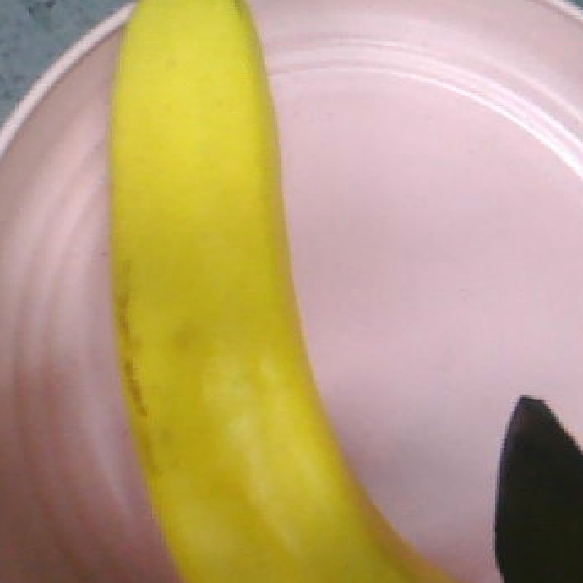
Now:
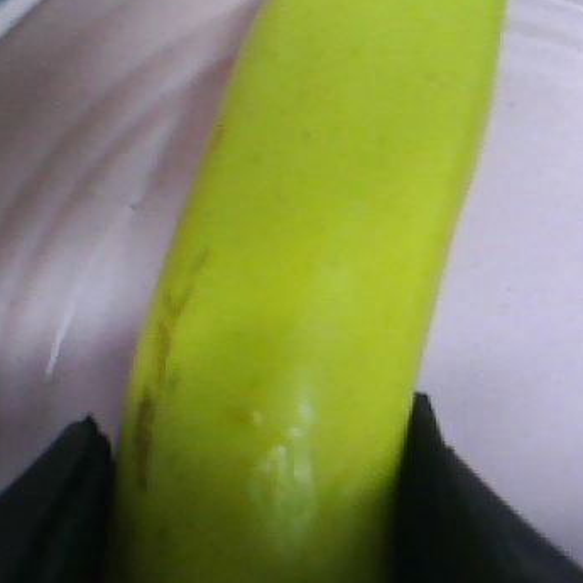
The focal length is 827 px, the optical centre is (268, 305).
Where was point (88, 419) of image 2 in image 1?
moved
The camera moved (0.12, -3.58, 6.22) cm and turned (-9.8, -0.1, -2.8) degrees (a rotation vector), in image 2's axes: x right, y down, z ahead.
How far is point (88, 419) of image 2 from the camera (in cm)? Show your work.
In image 1: it moved, so can't triangulate
Depth ≈ 11.9 cm
